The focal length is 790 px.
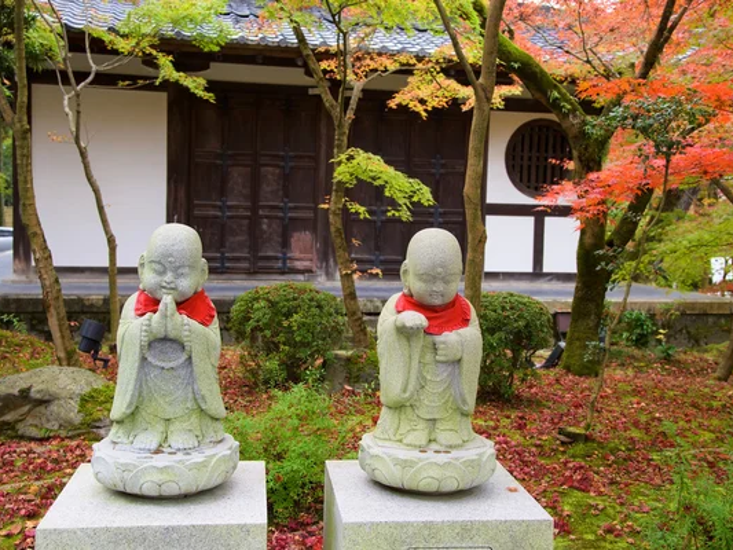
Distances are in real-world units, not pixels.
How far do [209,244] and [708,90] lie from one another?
8.94 m

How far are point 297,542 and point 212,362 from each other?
1437 millimetres

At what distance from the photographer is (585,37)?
33.6 ft

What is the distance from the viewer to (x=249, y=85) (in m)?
13.2

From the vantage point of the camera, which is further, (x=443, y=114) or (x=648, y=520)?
(x=443, y=114)

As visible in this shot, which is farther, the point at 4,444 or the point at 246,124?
the point at 246,124

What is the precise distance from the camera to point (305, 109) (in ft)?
44.4

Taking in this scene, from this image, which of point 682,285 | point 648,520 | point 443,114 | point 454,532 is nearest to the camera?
point 454,532

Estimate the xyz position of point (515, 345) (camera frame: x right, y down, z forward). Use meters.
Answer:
(1.51, 0.72, 8.04)

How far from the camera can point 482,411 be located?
25.9 feet

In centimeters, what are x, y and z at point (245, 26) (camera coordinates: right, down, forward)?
(-183, -375, 1191)

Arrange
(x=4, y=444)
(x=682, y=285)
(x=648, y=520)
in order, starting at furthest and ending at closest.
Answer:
1. (x=682, y=285)
2. (x=4, y=444)
3. (x=648, y=520)

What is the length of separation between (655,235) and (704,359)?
2.11 meters

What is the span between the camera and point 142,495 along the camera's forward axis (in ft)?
13.4

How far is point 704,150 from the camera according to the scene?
7236 mm

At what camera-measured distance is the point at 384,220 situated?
1414 centimetres

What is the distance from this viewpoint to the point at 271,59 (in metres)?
12.1

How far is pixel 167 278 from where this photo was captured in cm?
409

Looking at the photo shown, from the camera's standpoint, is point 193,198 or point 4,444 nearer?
point 4,444

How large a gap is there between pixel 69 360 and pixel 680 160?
20.2ft

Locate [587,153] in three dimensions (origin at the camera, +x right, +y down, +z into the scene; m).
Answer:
(2.57, -1.42, 9.20)

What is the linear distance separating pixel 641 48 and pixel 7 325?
9445 mm

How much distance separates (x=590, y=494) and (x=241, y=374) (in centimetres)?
459
